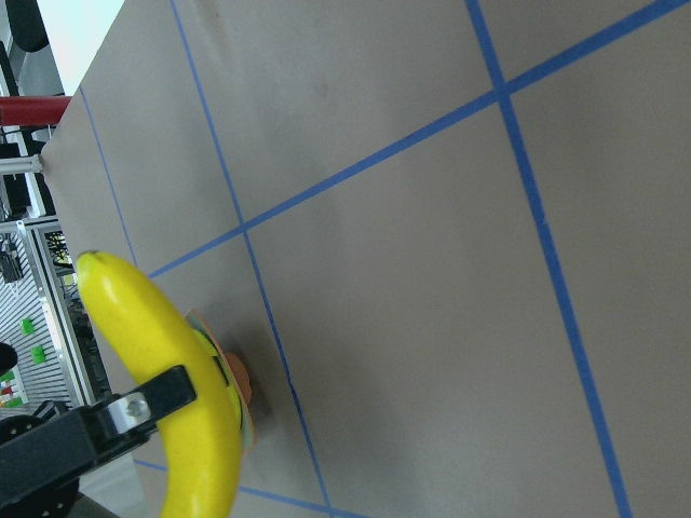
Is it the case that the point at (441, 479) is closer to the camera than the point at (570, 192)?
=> No.
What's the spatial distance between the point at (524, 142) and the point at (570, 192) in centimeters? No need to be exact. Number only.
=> 5
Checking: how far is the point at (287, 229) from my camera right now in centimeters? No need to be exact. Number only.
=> 61
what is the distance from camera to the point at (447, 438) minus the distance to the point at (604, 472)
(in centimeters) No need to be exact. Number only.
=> 11
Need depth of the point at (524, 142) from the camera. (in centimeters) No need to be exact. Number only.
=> 38
